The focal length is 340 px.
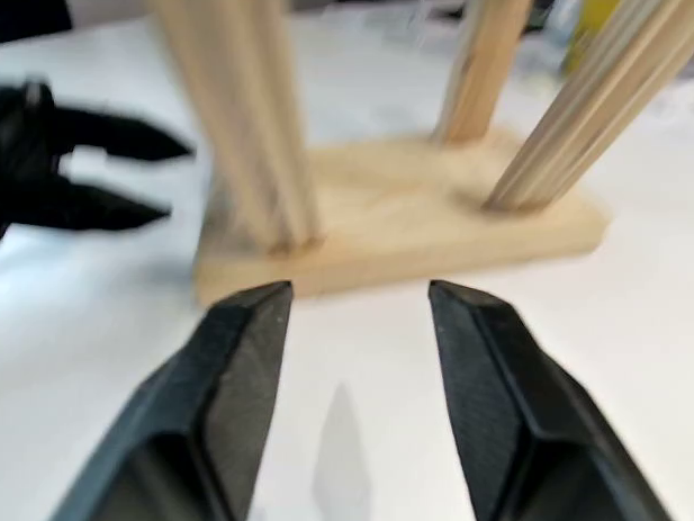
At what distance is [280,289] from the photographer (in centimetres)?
9.3

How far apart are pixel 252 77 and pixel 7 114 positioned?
0.396 ft

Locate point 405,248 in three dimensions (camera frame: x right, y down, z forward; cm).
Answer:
(3.4, -0.7, 19.9)

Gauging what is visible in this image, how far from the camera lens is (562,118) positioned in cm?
18.0

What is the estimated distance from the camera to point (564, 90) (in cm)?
18.0

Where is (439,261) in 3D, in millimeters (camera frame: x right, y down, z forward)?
(56, 1, 208)

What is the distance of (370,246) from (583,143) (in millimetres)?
128

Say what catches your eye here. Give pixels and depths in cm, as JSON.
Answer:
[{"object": "stool", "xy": [402, 225], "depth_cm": 21.5}]

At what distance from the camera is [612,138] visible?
188 mm

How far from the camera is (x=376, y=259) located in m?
0.195

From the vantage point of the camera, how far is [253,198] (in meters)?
0.163

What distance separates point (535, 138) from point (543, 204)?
0.155 ft

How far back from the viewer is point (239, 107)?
0.129 meters

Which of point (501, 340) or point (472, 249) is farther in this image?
point (472, 249)

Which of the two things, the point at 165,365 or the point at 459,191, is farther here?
the point at 459,191

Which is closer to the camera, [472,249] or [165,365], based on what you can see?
[165,365]

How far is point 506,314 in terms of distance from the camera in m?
0.068

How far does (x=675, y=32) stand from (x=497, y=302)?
16.6cm
